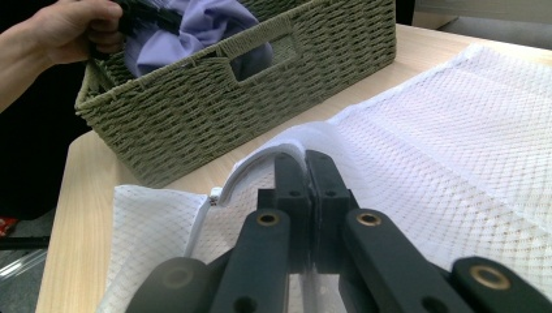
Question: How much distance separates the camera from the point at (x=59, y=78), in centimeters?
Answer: Maybe 94.4 centimeters.

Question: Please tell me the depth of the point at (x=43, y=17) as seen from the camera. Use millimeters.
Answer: 333 millimeters.

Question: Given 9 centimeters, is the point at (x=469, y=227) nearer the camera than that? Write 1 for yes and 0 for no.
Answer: 0

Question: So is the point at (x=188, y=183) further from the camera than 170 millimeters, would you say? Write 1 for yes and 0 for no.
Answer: 1

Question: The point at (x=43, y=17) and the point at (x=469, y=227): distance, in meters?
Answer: About 0.483 meters apart.

